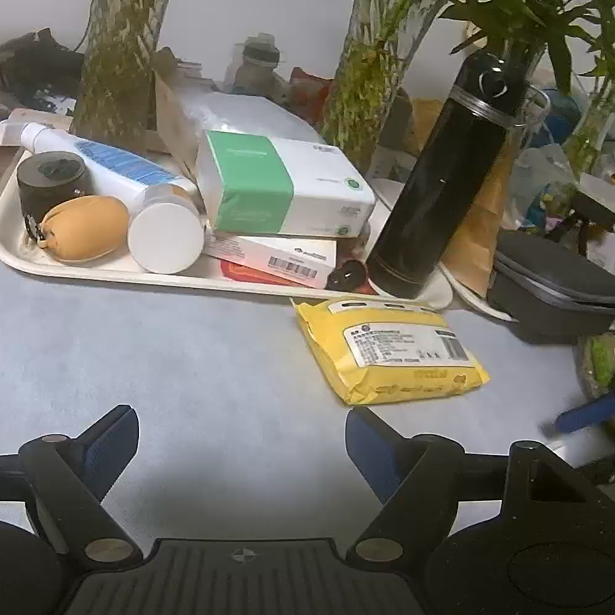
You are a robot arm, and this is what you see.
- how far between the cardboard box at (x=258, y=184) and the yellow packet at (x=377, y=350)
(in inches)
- ~5.8 in
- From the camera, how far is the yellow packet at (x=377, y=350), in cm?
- Close to 28.6 cm.
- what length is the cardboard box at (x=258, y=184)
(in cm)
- Best guess, 14.7 cm.
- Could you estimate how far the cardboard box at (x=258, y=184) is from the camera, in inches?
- Roughly 12.9 in from the viewpoint.
